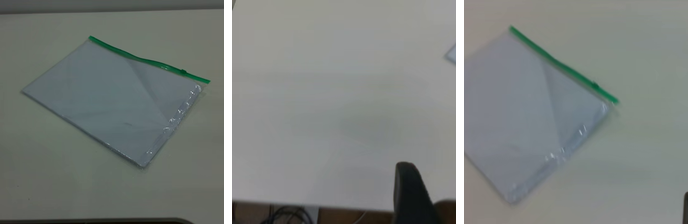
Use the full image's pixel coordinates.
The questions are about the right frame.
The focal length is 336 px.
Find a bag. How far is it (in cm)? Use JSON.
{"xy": [526, 115], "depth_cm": 58.6}
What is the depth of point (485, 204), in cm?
51.1
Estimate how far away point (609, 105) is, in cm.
58.7
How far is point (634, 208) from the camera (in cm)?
49.6
